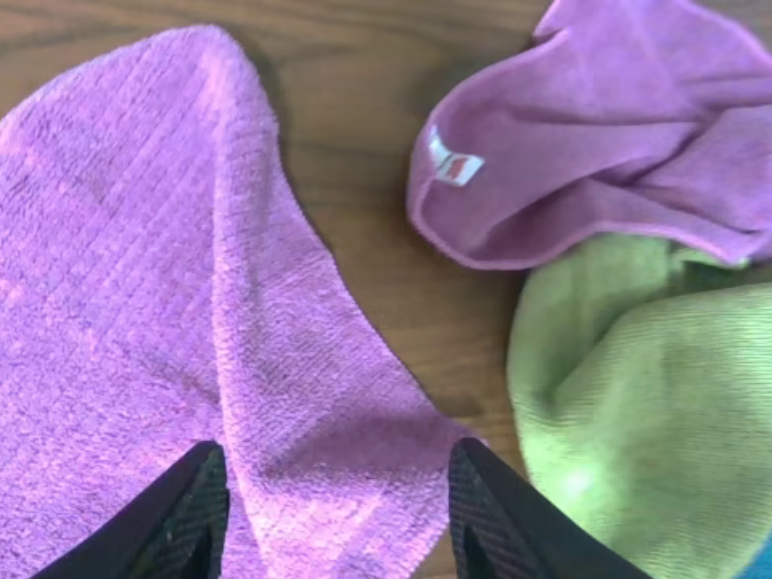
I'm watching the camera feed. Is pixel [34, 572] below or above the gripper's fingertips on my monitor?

below

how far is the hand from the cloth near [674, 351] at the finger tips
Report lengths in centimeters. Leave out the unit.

21.0

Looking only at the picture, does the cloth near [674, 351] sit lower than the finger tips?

no

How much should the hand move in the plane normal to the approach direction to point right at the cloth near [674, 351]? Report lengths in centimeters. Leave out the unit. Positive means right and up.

[15.5, -5.3]

